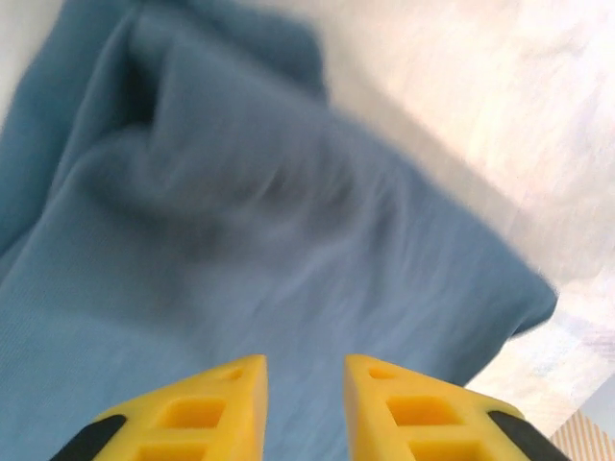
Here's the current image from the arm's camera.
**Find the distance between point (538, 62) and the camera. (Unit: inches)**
6.2 in

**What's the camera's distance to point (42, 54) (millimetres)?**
86 mm

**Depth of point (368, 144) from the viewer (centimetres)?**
13.6 cm

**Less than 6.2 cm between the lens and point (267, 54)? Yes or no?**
no

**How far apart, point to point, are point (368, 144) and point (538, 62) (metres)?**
0.088 m

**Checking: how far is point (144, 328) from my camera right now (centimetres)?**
13.3 cm

